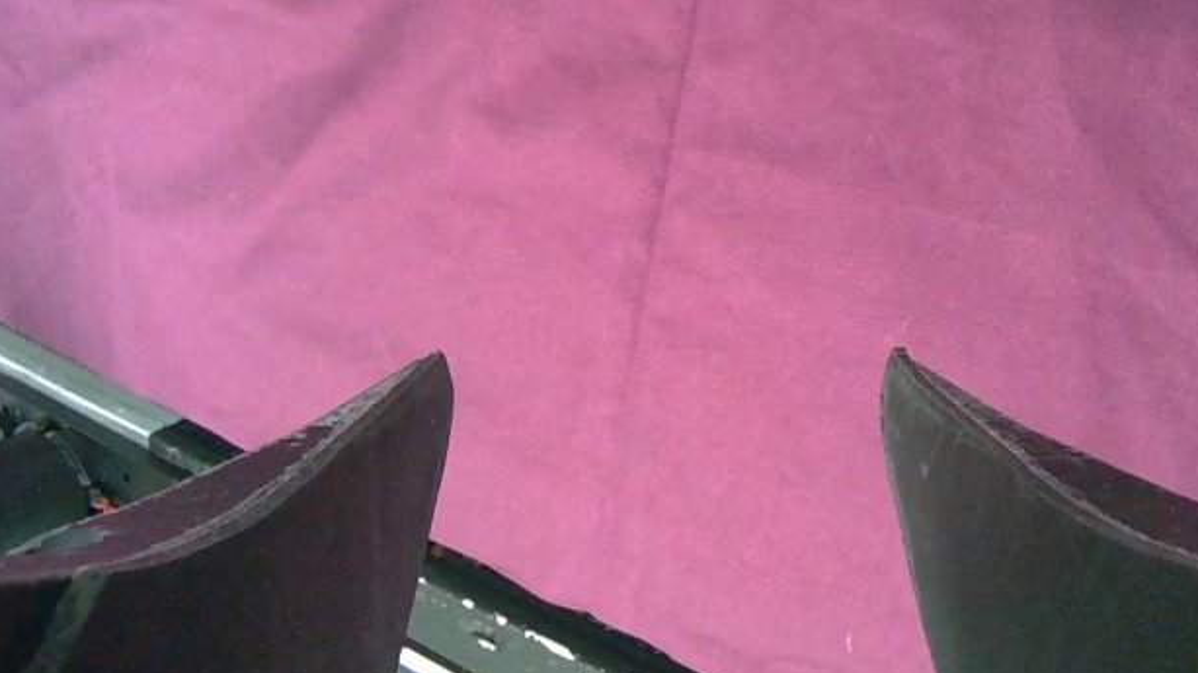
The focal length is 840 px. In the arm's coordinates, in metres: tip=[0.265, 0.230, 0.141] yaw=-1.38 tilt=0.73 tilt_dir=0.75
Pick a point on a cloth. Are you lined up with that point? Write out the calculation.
Cloth: pixel (656, 108)
Spot straight below the gripper: (843, 228)
Error right in the picture ≈ -0.064 m
Error up in the picture ≈ 0.034 m
Picture right, in the arm's axes = (cos(yaw), sin(yaw)) = (cos(-1.38), sin(-1.38)) = (0.190, -0.982)
Picture up, in the arm's axes = (-sin(yaw), cos(yaw)) = (0.982, 0.190)
Move = error right × picture right + error up × picture up = -0.064 × (0.190, -0.982) + 0.034 × (0.982, 0.190) = (0.021, 0.069) m
Goal = tip + move = (0.265, 0.230) + (0.021, 0.069) = (0.286, 0.299) m
Distance to move = √(0.021² + 0.069²) = 0.072 m
Lined up (within 0.02 m)? 0.072 ≥ 0.02, so no
